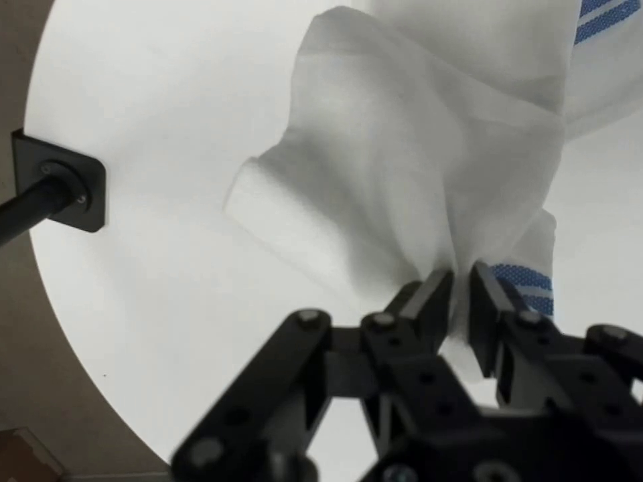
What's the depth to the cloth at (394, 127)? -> In this image, the depth of the cloth at (394, 127) is roughly 17.4 cm.
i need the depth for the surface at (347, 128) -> In camera coordinates, the surface at (347, 128) has a depth of 17.9 cm.
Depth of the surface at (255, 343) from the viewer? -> The estimated depth of the surface at (255, 343) from the camera is 53.6 cm.
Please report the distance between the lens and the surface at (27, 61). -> The range from the camera to the surface at (27, 61) is 130.7 cm.
